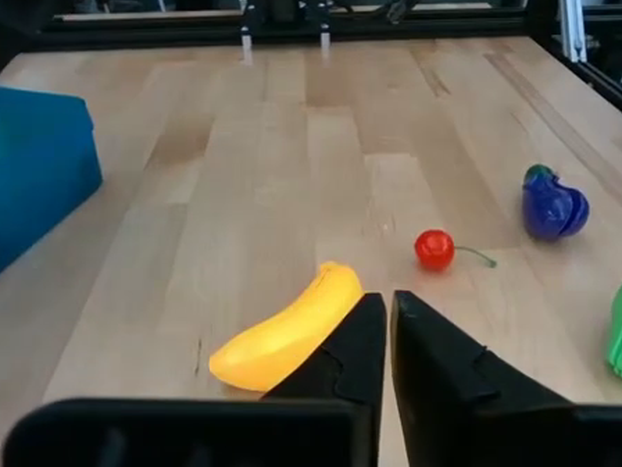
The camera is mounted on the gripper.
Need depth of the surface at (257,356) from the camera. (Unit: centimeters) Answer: Approximately 21.5 centimeters.
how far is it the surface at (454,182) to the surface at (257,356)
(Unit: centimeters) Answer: Roughly 22.6 centimeters.
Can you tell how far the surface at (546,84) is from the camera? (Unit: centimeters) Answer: Maybe 50.2 centimeters.
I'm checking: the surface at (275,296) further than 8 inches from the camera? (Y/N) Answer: Y
